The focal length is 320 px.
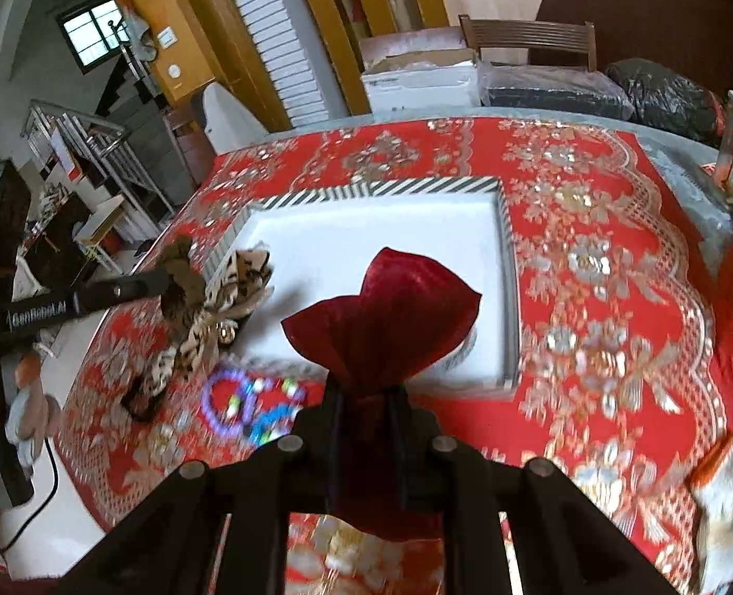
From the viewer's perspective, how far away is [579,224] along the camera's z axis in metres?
0.282

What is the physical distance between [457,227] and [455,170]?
0.121 metres

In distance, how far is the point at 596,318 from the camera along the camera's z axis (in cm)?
22.0

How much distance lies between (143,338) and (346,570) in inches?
15.16

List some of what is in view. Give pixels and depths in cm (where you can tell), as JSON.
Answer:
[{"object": "tray", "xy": [400, 185], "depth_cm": 34.2}, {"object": "brown scrunchie", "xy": [185, 283], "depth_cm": 18.6}, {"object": "red satin bow", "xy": [382, 308], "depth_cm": 12.0}, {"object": "leopard-print bow", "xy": [219, 308]}]

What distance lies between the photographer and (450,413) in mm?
215

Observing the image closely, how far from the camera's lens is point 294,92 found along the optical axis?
1.040 m

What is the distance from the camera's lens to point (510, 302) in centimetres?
24.2

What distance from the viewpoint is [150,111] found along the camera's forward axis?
245.5 cm

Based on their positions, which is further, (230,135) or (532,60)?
(230,135)

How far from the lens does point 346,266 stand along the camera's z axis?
1.074 feet

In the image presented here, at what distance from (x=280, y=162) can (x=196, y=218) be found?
0.192 meters

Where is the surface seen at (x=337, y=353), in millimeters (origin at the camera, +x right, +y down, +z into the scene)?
(-11, 21, 118)

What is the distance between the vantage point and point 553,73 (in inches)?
19.96

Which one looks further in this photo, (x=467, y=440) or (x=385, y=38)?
(x=385, y=38)

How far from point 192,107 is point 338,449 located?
142.5cm

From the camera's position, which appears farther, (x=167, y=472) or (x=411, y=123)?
(x=411, y=123)

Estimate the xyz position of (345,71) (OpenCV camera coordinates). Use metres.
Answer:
(-0.071, -0.800, 0.923)
